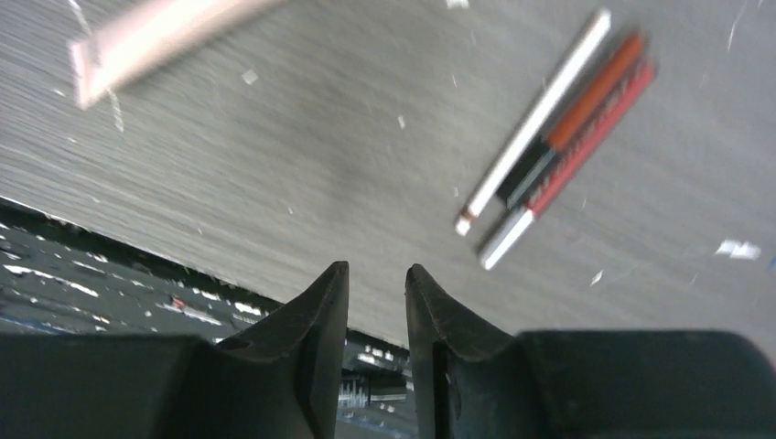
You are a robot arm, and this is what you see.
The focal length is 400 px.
After swapping the white pencil at pixel 597,29 with the pinkish tube at pixel 166,26, is the pinkish tube at pixel 166,26 on the right or left side of the white pencil at pixel 597,29, as seen by the camera?
A) left
B) right
-> B
Would nudging the camera rightward bring the white pencil at pixel 597,29 closer to the middle of the view?
A) yes
B) no
-> A
Which edge of the pinkish tube at pixel 166,26, left or right as the camera sees it, should a person grab to hold it at the end farthest from the gripper?
A) right
B) left
-> B
